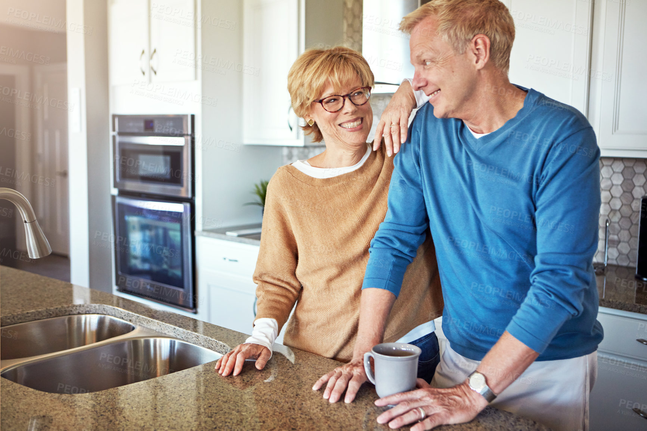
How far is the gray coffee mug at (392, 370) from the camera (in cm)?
88.1
